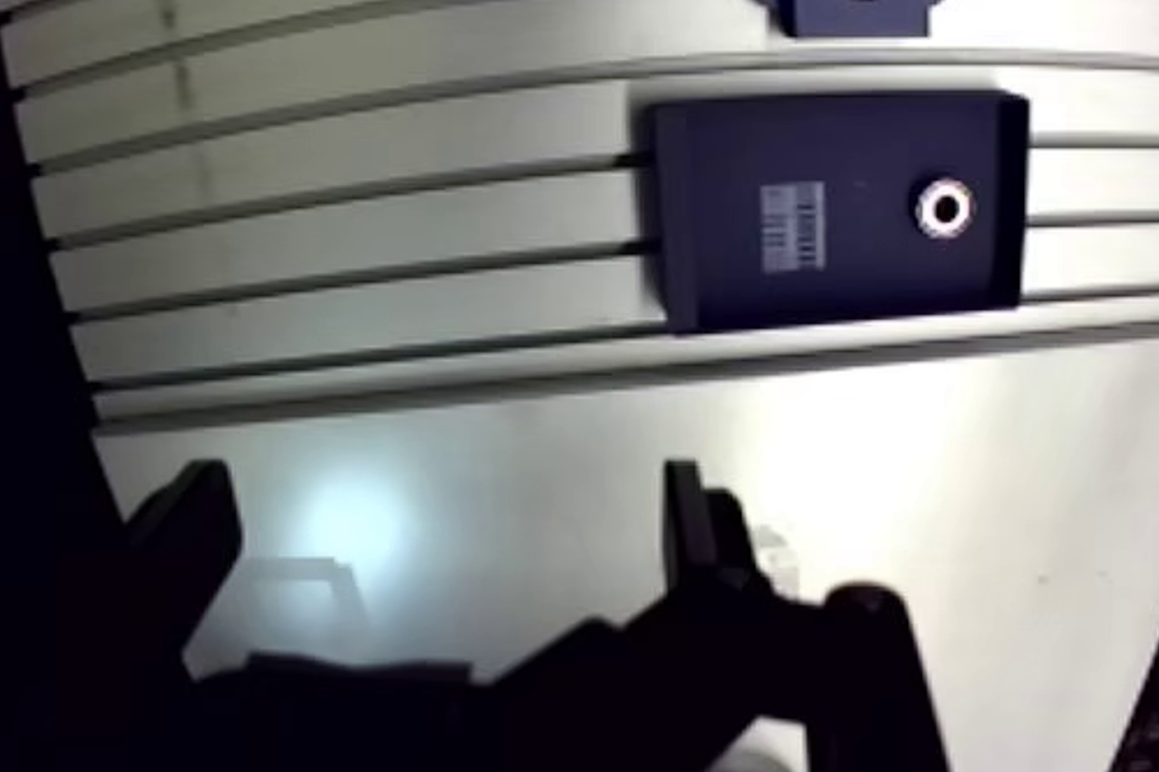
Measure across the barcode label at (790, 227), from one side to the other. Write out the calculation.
Real span ≈ 3.6 cm
Edges: (760, 228), (823, 226)
Span in the image = √((823 - 760)² + (228 - 226)²) = 63 px
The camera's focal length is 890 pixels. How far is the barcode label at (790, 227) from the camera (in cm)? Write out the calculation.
Distance = focal length × real span / span in the image = 890 × 3.6 / 63 = 50.9 cm
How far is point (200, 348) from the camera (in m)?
0.513
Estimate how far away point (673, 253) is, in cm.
46.4
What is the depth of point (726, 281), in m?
0.496
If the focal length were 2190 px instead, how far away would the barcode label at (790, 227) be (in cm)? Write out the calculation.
Distance = focal length × real span / span in the image = 2190 × 3.6 / 63 = 125.1 cm
